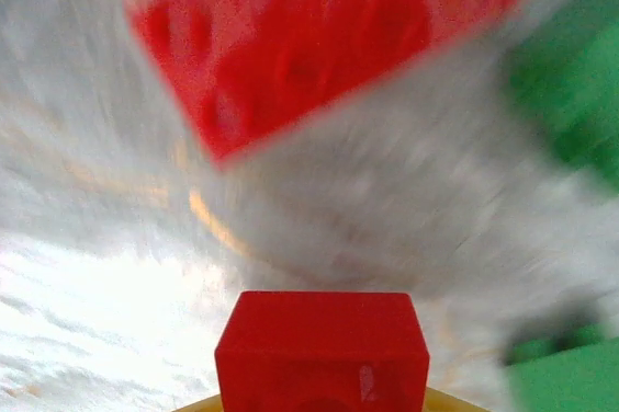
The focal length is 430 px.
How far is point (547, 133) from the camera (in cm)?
9.7
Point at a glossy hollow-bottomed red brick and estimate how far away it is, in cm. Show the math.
Pixel: (323, 370)
Opposite edges: (223, 402), (423, 402)
Span in pixels = 423 - 223 = 200 px
Physical span ~ 2.9 cm
Depth = focal length * physical span / span in pixels = 430 * 2.9 / 200 = 6.2 cm
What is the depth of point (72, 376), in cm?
13.2
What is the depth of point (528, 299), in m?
0.114
